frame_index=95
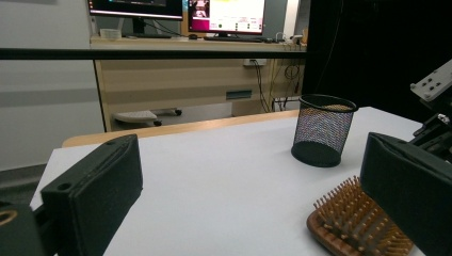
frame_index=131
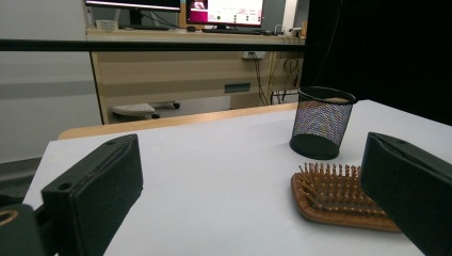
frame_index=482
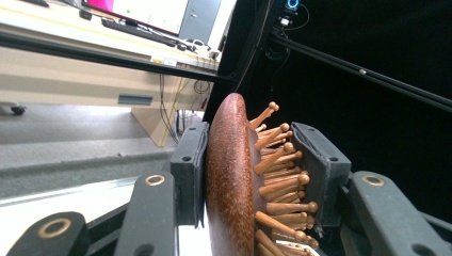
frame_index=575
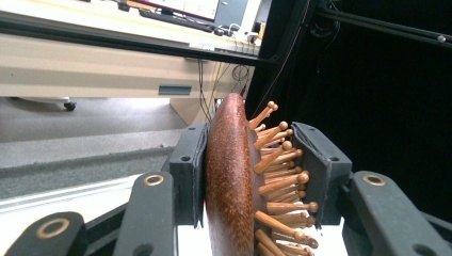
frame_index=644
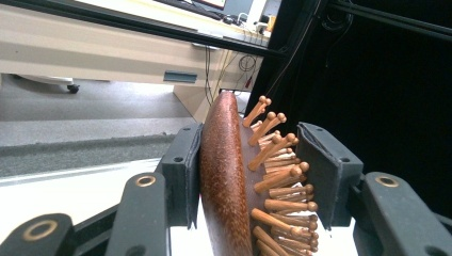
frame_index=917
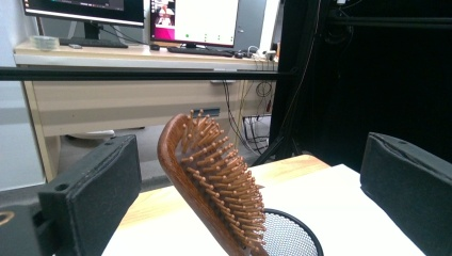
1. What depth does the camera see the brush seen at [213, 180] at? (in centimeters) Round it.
16 cm
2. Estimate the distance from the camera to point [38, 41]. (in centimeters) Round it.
99 cm
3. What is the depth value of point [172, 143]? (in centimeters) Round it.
16 cm
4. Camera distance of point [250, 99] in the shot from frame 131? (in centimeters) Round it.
195 cm
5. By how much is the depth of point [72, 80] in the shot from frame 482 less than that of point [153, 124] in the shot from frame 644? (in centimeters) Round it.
38 cm
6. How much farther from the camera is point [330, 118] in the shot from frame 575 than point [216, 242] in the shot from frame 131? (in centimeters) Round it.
109 cm
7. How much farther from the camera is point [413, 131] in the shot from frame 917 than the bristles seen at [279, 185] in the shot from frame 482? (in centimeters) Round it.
99 cm
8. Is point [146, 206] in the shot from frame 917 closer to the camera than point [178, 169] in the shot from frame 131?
No
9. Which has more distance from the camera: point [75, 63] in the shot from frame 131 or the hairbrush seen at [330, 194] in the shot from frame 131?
Point [75, 63] in the shot from frame 131
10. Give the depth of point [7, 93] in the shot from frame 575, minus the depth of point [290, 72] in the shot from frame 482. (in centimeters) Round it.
-37 cm
